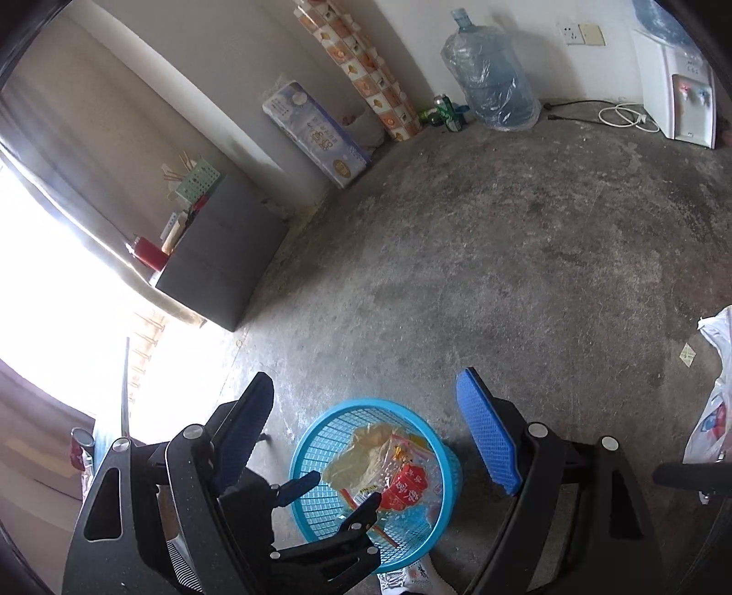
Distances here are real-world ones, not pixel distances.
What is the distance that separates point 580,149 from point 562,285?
48.8cm

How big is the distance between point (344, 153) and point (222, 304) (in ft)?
2.52

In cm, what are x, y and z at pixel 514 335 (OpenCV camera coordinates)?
(28.5, 6.3, 47.2)

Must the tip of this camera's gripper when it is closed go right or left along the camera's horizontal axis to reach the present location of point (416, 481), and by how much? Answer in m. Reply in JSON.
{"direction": "right", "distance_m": 0.065}

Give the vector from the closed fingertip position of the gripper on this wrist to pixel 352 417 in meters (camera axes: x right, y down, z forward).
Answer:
(-0.015, 0.127, 0.247)

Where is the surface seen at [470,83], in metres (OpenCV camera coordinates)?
(0.357, -0.717, 0.668)

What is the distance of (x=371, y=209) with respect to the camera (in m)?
0.93

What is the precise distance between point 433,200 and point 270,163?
0.68m

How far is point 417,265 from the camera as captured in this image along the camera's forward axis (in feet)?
2.28

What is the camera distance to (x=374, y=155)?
1146mm

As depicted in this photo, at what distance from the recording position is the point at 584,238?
45.6 centimetres

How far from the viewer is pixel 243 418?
8.5cm

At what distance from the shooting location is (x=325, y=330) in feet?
2.51

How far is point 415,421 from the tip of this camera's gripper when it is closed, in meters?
0.21

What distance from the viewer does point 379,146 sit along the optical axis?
1.15 m

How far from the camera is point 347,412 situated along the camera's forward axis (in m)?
0.37

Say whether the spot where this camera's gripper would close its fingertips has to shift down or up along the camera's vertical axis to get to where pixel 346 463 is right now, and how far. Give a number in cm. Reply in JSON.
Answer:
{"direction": "down", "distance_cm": 18.3}

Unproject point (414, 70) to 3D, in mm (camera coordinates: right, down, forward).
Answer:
(217, -968, 866)

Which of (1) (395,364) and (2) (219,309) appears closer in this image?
(1) (395,364)

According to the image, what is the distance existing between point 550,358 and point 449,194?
0.55 metres

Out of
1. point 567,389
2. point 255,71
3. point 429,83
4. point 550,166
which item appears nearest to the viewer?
point 567,389

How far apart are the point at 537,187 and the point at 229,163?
4.012 feet

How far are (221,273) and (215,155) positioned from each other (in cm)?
56.6

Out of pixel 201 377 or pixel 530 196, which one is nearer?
pixel 530 196

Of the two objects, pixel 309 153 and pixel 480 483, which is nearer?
pixel 480 483

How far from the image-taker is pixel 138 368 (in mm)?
1716

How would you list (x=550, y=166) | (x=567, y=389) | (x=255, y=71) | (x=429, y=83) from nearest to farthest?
(x=567, y=389) → (x=550, y=166) → (x=255, y=71) → (x=429, y=83)
